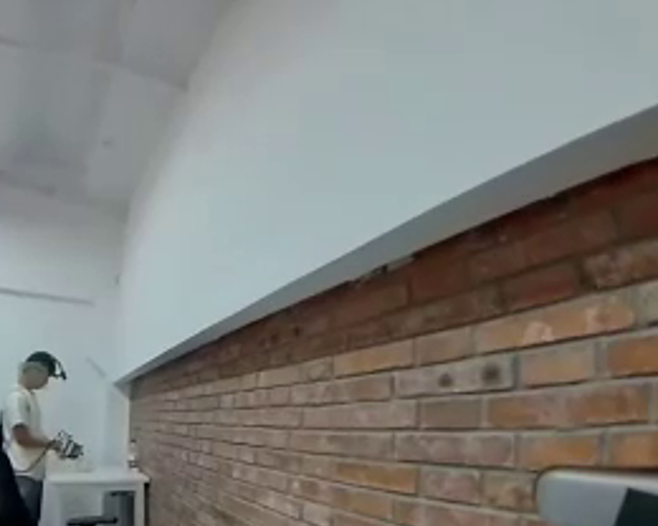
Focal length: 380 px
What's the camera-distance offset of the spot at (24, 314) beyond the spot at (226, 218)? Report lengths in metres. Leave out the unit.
1.39
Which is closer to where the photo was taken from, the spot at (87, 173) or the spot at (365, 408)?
spot at (365, 408)
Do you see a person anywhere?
yes
